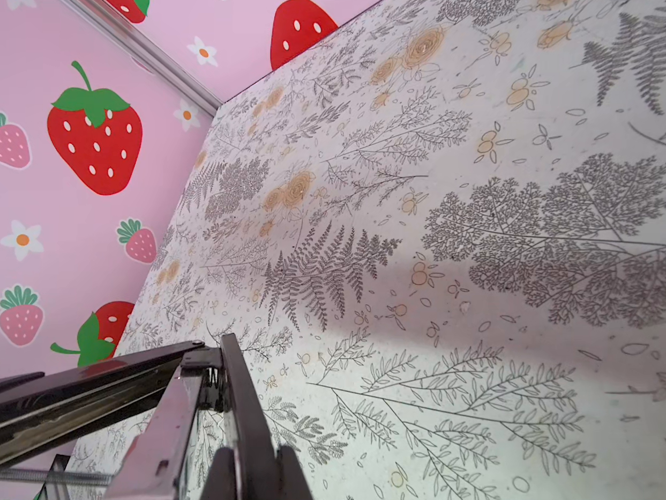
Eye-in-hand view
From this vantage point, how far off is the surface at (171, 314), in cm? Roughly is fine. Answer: 49
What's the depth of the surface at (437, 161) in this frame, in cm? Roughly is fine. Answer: 30
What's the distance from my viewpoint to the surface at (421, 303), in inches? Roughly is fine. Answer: 10
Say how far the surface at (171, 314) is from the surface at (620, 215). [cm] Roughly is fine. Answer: 48
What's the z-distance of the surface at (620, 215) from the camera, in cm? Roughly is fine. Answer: 21
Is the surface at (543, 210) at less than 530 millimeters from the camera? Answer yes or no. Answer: Yes.
